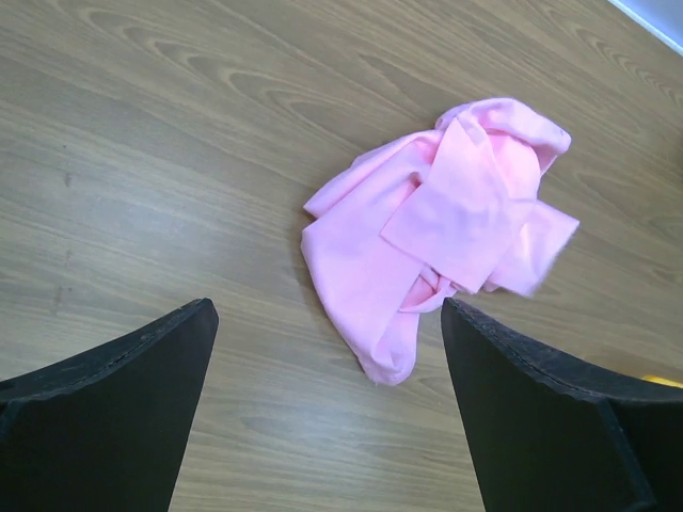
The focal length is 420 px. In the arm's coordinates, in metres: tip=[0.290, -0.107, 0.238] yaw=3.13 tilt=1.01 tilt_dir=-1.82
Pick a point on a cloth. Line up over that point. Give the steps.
Cloth: at (434, 213)
Spot straight below the gripper: (245, 300)
Gap right in the image ≈ 0.160 m
Gap up in the image ≈ 0.077 m
Image right, in the arm's axes = (cos(yaw), sin(yaw)) = (cos(3.13), sin(3.13)) = (-1.000, 0.012)
Image up, in the arm's axes = (-sin(yaw), cos(yaw)) = (-0.012, -1.000)
Move = gap right · image right + gap up · image up = 0.160 · (-1.000, 0.012) + 0.077 · (-0.012, -1.000) = (-0.161, -0.075) m
Target = tip + move = (0.290, -0.107) + (-0.161, -0.075) = (0.129, -0.182) m
Length of the move = √((-0.161)² + (-0.075)²) = 0.178 m
Already lined up (within 0.02 m)? 0.178 ≥ 0.02, so no
